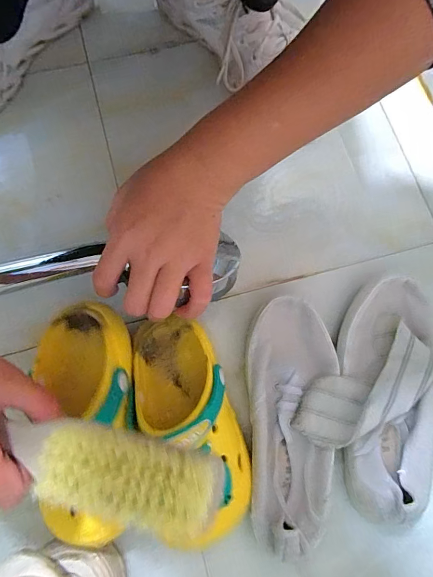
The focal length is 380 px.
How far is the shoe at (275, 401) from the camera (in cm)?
31.7
